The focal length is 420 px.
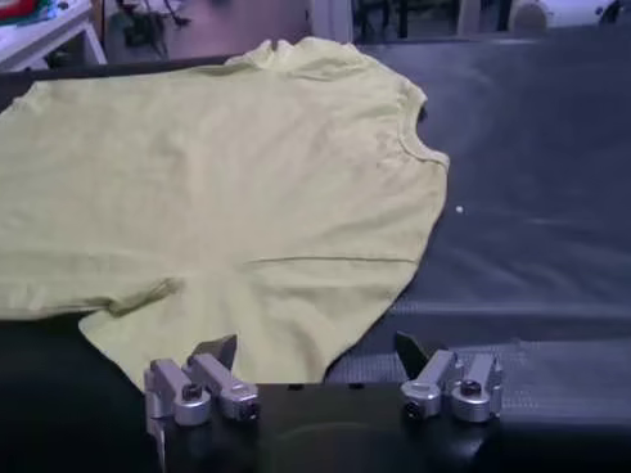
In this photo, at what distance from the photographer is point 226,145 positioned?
41.8 centimetres

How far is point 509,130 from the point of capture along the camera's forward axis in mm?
388

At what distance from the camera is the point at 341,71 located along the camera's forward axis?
51.2 cm

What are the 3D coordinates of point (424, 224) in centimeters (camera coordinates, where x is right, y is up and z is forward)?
(7.8, 0.9, 30.8)

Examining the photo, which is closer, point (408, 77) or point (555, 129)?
point (555, 129)

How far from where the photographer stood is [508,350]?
235 mm

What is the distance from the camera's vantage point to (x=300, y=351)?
0.794 ft

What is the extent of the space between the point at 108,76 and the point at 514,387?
63.4cm

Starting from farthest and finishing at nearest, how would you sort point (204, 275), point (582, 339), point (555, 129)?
point (555, 129), point (204, 275), point (582, 339)

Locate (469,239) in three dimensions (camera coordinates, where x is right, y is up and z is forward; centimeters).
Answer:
(10.6, -0.2, 29.8)

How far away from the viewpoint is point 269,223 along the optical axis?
32.7 cm

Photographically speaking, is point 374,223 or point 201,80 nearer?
point 374,223

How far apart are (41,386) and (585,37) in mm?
632

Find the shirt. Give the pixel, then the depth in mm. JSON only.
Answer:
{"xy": [206, 194], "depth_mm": 364}

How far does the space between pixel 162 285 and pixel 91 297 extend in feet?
0.17

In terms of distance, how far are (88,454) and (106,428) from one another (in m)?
0.01

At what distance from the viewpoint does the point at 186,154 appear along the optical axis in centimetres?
41.5

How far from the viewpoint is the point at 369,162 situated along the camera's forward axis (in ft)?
1.21
